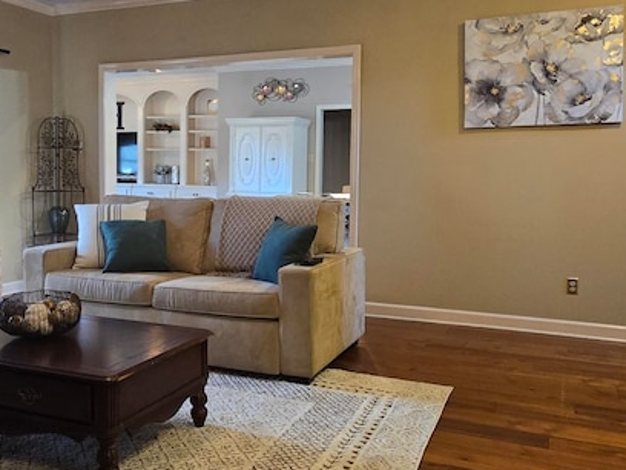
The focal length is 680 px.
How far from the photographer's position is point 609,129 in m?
4.55

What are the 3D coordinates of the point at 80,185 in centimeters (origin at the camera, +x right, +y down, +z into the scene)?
(-215, -46, 613)

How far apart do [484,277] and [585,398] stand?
158 centimetres

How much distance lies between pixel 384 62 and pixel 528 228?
62.0 inches

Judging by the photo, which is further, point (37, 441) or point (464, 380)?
point (464, 380)

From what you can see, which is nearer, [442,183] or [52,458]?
[52,458]

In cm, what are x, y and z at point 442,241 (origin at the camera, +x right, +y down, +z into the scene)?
(93, 5, 500)

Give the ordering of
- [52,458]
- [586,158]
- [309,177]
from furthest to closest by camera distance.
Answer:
[309,177] → [586,158] → [52,458]

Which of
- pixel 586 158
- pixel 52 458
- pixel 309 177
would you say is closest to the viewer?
pixel 52 458

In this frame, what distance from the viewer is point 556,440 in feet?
9.45

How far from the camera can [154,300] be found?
12.2ft

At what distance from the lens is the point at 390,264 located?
5165 mm

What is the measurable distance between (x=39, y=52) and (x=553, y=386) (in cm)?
497

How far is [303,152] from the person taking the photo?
29.9ft

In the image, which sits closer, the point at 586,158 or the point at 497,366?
the point at 497,366

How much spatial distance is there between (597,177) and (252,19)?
111 inches

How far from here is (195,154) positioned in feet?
32.9

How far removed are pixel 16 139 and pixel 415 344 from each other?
3.78 m

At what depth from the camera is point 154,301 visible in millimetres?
3728

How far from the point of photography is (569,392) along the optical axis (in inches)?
138

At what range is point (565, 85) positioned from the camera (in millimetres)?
4569

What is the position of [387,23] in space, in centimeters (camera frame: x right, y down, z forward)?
(54, -155, 503)

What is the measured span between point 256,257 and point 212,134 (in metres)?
6.17
